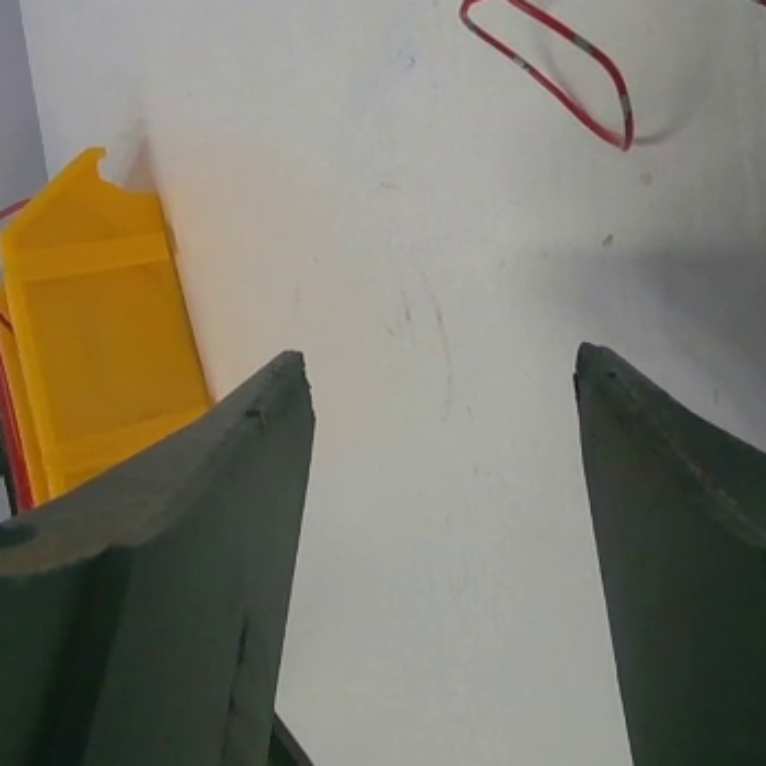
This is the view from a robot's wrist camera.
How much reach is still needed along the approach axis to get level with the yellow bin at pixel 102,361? Estimated 14.1 centimeters.
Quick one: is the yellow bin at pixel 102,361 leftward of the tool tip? Yes
